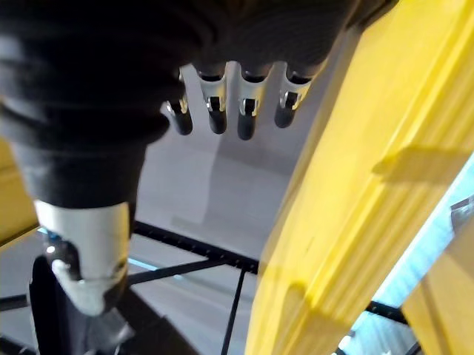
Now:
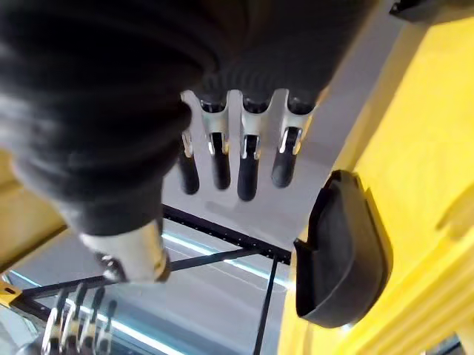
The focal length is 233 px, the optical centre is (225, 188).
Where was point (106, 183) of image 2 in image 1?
on the gripper
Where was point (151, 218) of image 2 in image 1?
on the gripper
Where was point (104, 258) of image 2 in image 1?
on the gripper
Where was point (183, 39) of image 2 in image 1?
on the gripper
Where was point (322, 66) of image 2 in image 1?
on the gripper
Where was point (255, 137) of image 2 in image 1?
moved
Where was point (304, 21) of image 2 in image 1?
on the gripper
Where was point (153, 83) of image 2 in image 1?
on the gripper
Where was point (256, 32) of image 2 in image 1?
on the gripper
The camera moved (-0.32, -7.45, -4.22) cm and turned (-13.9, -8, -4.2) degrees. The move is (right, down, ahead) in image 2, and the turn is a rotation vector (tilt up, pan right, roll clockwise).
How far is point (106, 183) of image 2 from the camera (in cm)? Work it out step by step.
Match in image 1: it moves with the camera, so can't triangulate
Depth by eye ≈ 5.8 cm
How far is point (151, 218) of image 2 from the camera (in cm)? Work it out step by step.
Match in image 1: it moves with the camera, so can't triangulate
Depth by eye ≈ 7.7 cm
